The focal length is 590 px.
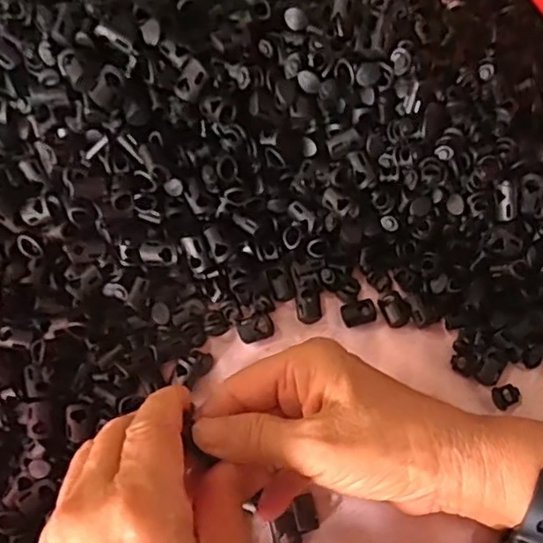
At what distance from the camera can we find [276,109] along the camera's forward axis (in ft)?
1.15

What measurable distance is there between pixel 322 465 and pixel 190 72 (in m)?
0.22

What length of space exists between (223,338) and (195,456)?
10.2 centimetres

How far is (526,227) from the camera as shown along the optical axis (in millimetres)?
317

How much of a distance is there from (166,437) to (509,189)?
21.2 centimetres

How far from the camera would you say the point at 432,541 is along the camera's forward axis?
0.902 feet

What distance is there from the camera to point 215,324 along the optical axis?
0.35 meters

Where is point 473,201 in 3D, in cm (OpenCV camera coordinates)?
(11.0, -3.6, 31.9)

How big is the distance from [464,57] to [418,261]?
0.370 ft

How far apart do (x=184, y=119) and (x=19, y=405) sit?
17.5 centimetres

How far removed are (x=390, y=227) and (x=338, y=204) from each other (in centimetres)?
3.1

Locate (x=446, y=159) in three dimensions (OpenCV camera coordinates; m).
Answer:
(0.095, -0.057, 0.324)

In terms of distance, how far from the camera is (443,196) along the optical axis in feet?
1.08

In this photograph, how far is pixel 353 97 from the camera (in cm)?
34.1

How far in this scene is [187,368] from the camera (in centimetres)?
33.6

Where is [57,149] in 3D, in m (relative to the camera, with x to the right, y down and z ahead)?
(-0.108, -0.058, 0.368)

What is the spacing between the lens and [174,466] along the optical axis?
0.23 metres

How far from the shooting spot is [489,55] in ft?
1.13
